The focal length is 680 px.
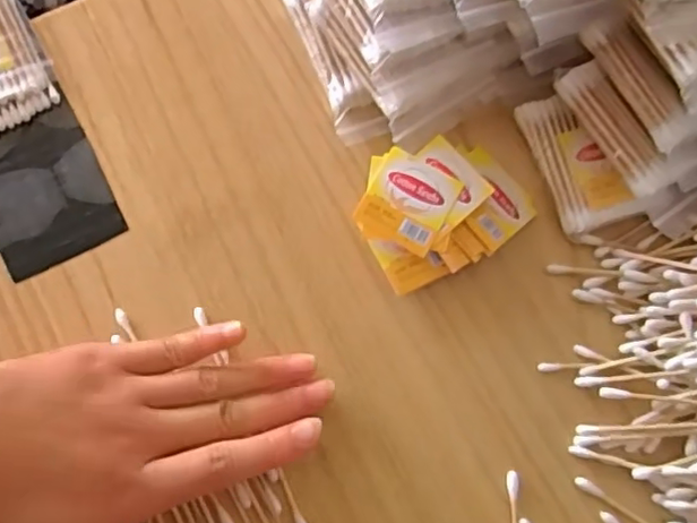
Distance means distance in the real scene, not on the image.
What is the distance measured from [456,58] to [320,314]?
0.141 m

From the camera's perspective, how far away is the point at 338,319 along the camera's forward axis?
336 mm

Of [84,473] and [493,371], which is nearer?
[84,473]

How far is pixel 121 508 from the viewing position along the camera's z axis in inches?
10.43

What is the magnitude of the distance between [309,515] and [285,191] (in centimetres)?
15.7

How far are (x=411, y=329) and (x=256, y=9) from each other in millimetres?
193

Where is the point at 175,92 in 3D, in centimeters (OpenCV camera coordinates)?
(-9.2, -8.9, 35.4)

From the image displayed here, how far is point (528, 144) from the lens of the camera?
1.195ft

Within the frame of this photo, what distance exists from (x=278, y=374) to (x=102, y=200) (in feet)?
0.410

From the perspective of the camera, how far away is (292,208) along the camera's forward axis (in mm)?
348

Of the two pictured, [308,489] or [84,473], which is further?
[308,489]

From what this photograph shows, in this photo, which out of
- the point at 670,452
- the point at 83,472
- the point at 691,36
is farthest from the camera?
the point at 670,452

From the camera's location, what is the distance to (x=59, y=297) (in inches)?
12.56

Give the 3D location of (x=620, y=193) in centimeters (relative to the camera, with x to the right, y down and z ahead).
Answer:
(13.3, -3.4, 35.0)

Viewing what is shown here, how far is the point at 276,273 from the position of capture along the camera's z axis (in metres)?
0.337

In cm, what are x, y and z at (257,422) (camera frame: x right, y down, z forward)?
(-4.1, 7.0, 29.7)

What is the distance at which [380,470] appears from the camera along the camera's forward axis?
0.319 meters

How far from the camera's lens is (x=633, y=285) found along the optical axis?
348mm

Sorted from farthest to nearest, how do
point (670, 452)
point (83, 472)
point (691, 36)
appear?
point (670, 452)
point (691, 36)
point (83, 472)

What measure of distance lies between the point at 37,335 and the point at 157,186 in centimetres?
9.2

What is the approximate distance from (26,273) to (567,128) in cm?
27.8

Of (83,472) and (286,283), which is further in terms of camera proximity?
(286,283)

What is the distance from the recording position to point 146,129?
344 millimetres
